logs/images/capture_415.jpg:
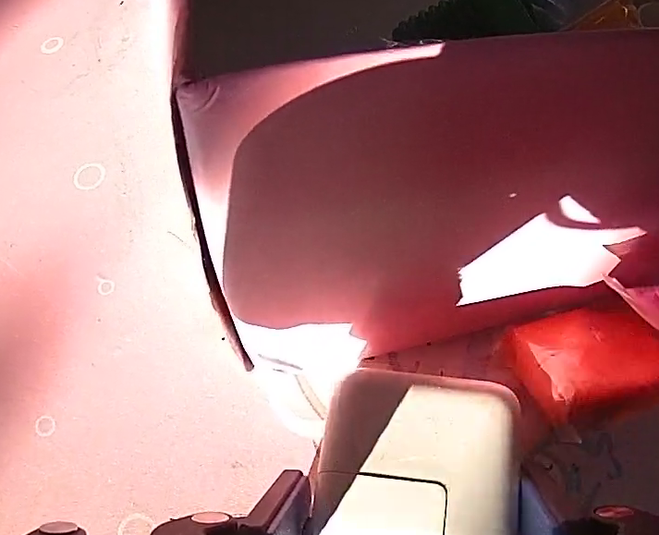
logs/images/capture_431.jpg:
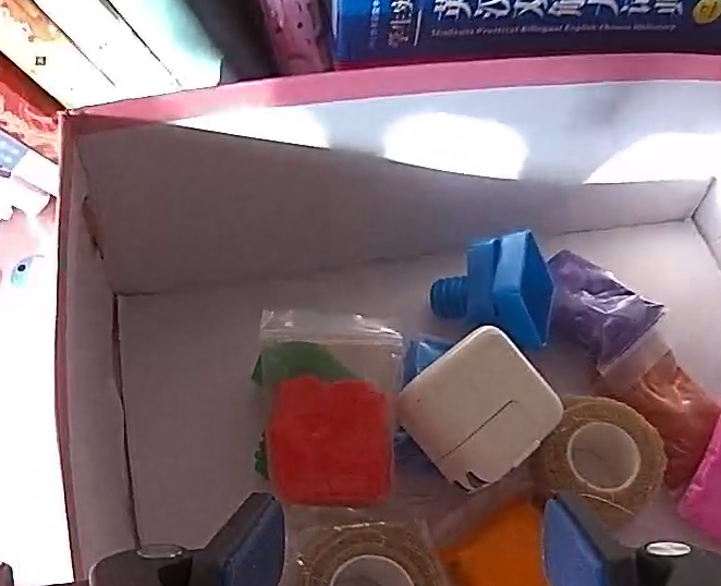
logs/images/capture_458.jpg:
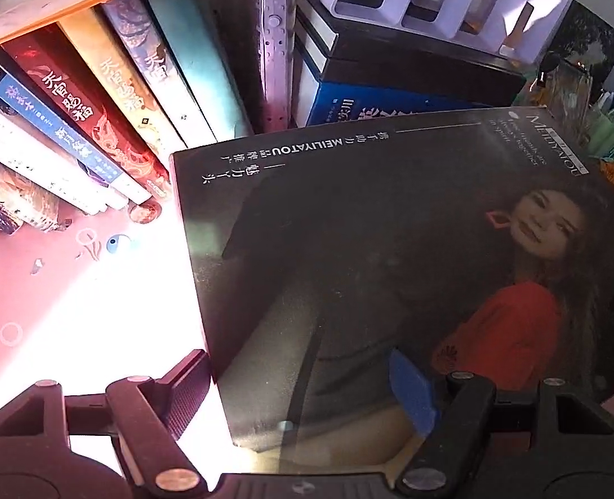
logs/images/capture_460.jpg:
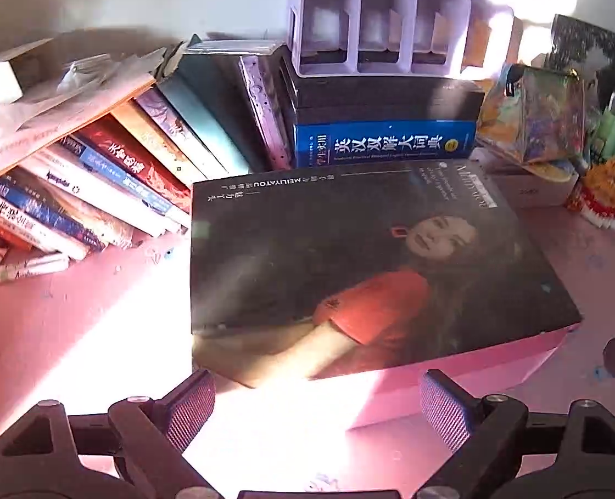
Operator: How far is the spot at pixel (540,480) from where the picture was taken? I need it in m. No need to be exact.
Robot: approximately 0.05 m
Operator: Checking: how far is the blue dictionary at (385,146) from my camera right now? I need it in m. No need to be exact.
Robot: approximately 0.45 m
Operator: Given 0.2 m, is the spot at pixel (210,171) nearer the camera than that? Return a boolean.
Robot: false
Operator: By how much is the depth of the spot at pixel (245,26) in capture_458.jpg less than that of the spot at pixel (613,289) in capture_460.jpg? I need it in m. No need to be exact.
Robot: 0.15 m
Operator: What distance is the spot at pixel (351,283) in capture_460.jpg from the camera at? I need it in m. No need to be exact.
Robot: approximately 0.29 m
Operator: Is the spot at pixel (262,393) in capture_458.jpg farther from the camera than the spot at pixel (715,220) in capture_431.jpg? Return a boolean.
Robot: false
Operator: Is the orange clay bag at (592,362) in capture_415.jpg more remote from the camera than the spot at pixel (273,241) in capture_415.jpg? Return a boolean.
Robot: true
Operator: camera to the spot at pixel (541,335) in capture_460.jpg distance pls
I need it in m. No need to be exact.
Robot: approximately 0.26 m
